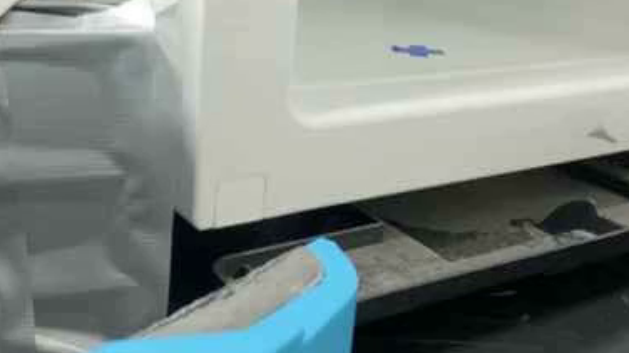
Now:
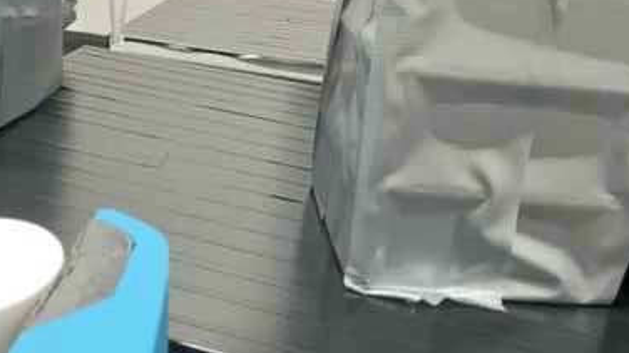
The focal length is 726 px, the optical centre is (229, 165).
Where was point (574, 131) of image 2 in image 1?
[65, 220]
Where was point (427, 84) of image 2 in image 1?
out of view
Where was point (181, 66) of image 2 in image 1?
out of view
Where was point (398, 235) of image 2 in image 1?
out of view
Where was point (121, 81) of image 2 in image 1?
out of view
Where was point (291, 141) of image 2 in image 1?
out of view
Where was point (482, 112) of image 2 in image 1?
out of view
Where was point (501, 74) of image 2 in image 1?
out of view
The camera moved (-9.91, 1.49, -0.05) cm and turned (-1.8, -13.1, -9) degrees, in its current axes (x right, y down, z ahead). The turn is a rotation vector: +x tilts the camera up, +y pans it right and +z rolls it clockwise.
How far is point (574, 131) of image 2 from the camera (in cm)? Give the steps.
Match in image 1: (65, 220)
Lens distortion: small
Corrected for the turn = (65, 220) rotated by (1.8, 13.1, 9) degrees = (229, 183)
Parallax in x = 229 - 574 = -345 px
Pixels from centre = 229 - 229 = 0 px
Depth = (focal length × move right - pixels from centre × move ahead) / parallax = (726 × (-9.91) - 0 × (-0.05)) / (-345) = (-7194.66 - 0) / (-345) = -7194.66 / (-345) = 20.9 cm
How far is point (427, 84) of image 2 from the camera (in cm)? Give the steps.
Match in image 1: out of view, so can't triangulate
Estimated depth ≈ 20.4 cm
